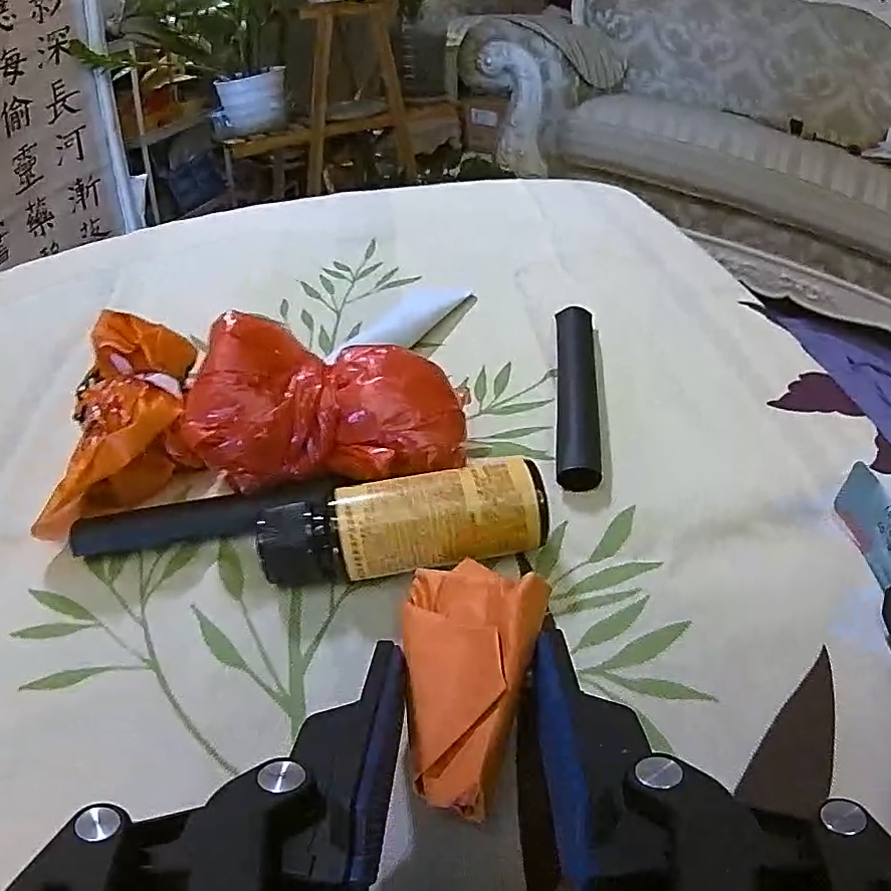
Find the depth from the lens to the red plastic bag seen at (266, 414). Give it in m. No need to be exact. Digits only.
0.15

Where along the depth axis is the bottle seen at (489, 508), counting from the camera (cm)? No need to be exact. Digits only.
15

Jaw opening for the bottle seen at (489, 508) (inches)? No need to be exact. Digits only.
1

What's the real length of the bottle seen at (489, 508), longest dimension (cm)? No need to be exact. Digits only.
7

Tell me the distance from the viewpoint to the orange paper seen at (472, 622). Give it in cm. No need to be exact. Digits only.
12

